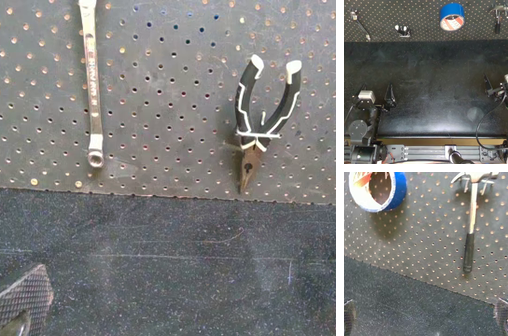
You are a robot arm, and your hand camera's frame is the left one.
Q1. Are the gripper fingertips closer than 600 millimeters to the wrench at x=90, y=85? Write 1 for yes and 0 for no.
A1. 1

